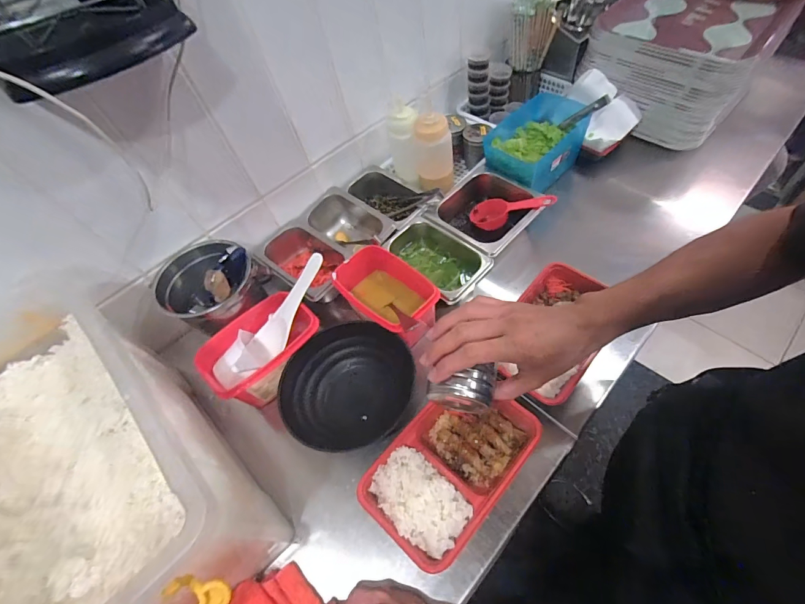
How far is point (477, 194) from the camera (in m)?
0.67
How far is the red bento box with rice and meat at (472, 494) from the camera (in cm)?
49.3
